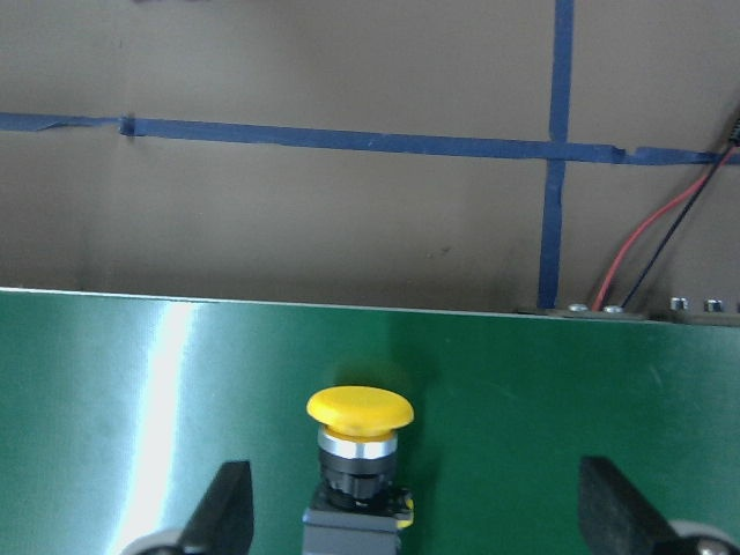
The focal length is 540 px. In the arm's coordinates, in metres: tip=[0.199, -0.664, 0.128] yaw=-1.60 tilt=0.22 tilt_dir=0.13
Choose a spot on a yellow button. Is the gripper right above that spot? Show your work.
Yellow button: at (361, 413)
Where the gripper would land: (407, 433)
Gap right in the image ~ -0.017 m
Gap up in the image ~ 0.010 m
Image right, in the arm's axes = (cos(yaw), sin(yaw)) = (cos(-1.60), sin(-1.60)) = (-0.029, -1.000)
Image up, in the arm's axes = (-sin(yaw), cos(yaw)) = (1.000, -0.029)
Move = gap right * image right + gap up * image up = -0.017 * (-0.029, -1.000) + 0.010 * (1.000, -0.029) = (0.010, 0.017) m
Target = tip + move = (0.199, -0.664) + (0.010, 0.017) = (0.209, -0.647) m
Distance to move = sqrt(0.010**2 + 0.017**2) = 0.01972 m
Lined up (within 0.02 m)? 0.01972 < 0.02, so yes
